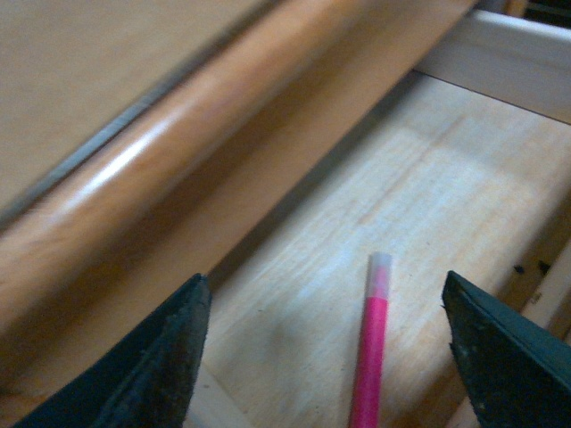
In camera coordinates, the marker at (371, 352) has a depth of 23.5 cm.
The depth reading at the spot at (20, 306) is 9.3 cm.
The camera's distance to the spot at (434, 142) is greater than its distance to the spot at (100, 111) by 21.1 cm.
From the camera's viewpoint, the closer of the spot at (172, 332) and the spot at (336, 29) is the spot at (172, 332).
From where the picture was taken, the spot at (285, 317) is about 26.9 cm away.
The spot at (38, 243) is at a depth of 9.4 cm.
